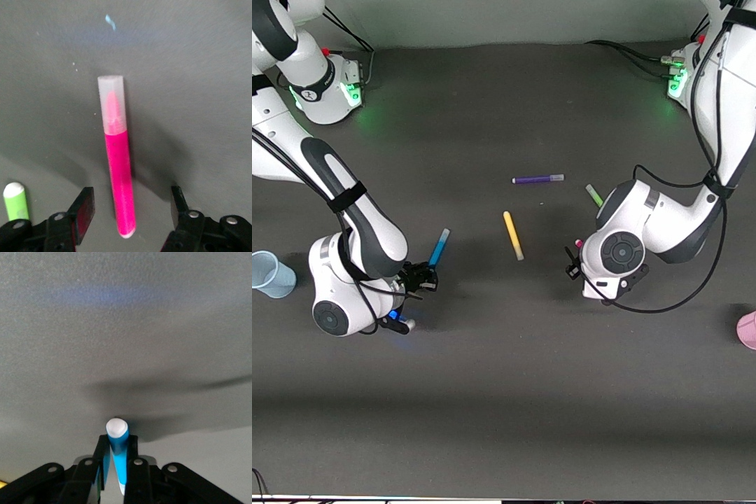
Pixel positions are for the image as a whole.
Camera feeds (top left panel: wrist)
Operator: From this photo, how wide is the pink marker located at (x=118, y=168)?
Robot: Approximately 0.6 inches
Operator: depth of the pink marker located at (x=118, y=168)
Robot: Approximately 5.6 inches
